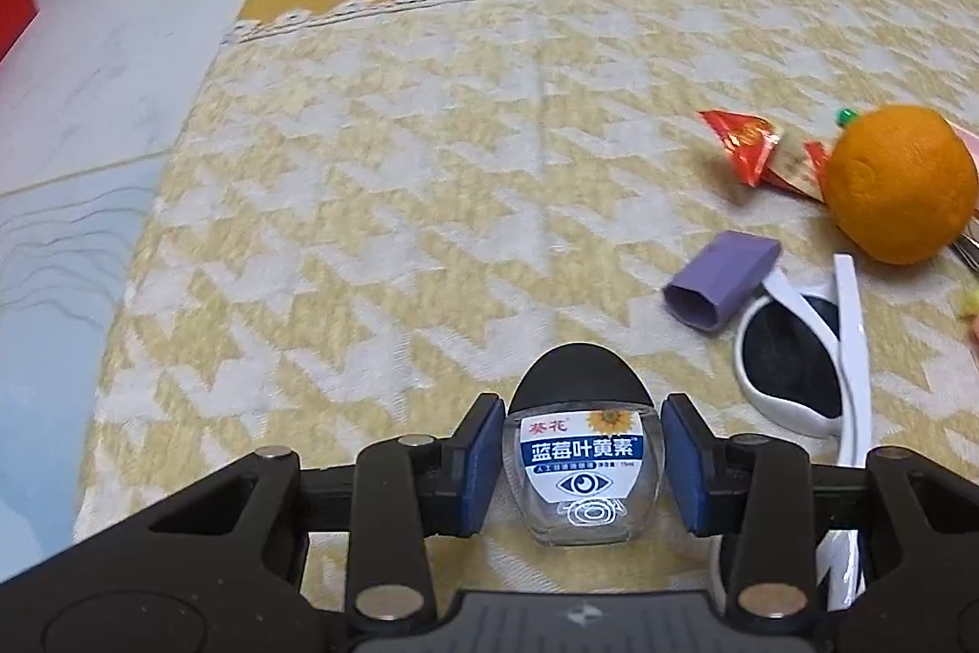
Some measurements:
What's the actual width across the purple block at pixel (726, 272)?
2.0 cm
Longest visible extent of the purple block at pixel (726, 272)?
3.6 cm
Estimate the real-world distance between the purple block at pixel (726, 272) and the orange at pixel (900, 186).
6.1 cm
